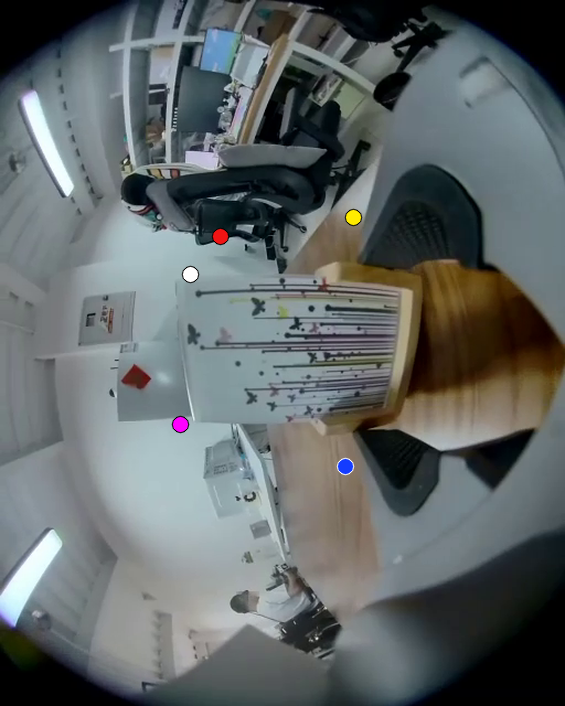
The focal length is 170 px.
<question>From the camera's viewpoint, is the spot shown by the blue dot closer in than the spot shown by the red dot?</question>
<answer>yes</answer>
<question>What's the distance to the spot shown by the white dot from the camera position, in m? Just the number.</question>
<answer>1.45</answer>
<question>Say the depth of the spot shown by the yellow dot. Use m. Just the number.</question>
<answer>0.13</answer>
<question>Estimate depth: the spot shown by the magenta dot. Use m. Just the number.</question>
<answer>1.35</answer>
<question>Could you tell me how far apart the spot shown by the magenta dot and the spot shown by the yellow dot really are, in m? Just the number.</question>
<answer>1.78</answer>
